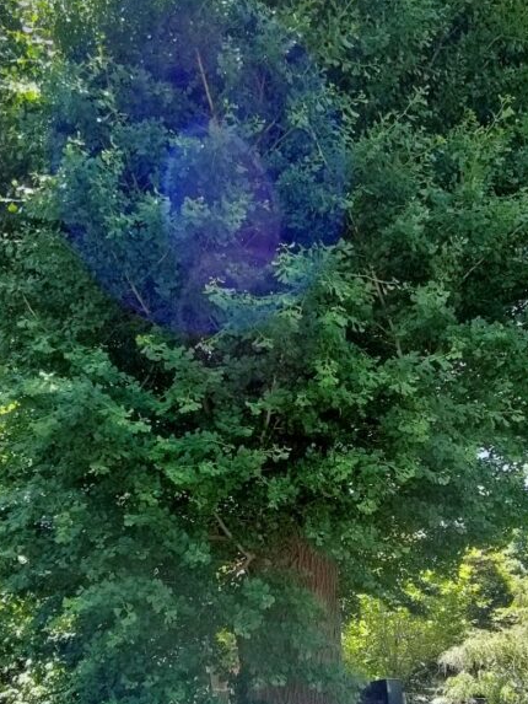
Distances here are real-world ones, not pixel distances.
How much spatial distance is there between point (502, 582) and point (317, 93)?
77.1ft

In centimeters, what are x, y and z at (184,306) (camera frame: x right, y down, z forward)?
(-62, -33, 496)

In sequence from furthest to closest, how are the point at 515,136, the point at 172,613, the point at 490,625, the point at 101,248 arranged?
the point at 490,625 → the point at 515,136 → the point at 101,248 → the point at 172,613

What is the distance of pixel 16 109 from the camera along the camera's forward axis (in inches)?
209

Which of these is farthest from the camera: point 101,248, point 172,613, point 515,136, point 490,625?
point 490,625

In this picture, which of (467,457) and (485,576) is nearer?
(467,457)

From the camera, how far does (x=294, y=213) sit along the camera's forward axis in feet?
16.6

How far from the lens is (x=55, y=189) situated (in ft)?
15.3

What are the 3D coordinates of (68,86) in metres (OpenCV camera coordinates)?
(-1.39, -1.83, 4.71)

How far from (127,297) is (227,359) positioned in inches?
40.1

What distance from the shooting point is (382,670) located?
64.8 ft

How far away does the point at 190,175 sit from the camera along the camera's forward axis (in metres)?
4.80

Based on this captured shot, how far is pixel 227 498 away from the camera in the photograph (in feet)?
16.0

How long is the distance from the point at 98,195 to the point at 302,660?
151 inches

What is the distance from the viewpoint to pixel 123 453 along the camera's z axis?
4215 millimetres

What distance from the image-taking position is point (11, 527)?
4.42 m

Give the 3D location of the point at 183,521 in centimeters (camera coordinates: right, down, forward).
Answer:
(-64, 135, 475)

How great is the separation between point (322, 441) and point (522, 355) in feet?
5.63

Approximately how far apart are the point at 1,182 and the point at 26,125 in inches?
51.7

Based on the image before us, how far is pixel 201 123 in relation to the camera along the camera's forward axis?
206 inches

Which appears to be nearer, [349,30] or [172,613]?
[172,613]

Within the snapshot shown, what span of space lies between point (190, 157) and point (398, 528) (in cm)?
386
